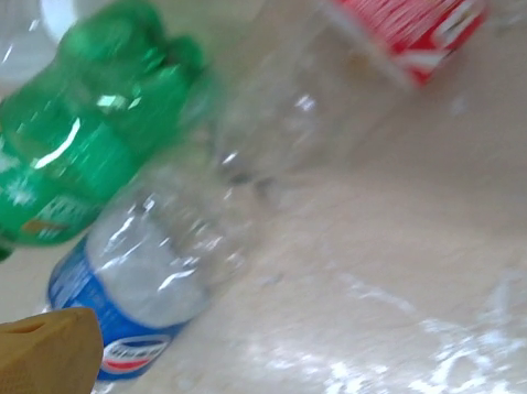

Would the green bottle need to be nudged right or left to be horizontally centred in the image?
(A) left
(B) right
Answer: B
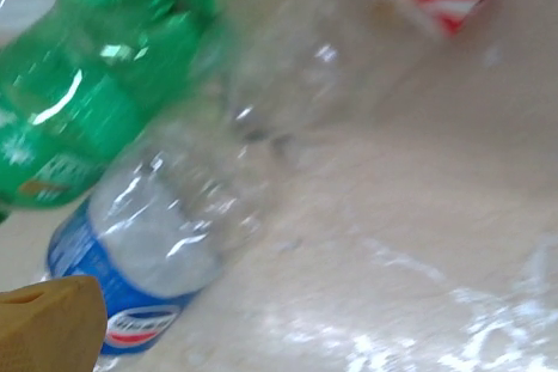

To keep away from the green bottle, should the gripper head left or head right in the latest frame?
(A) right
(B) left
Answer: A
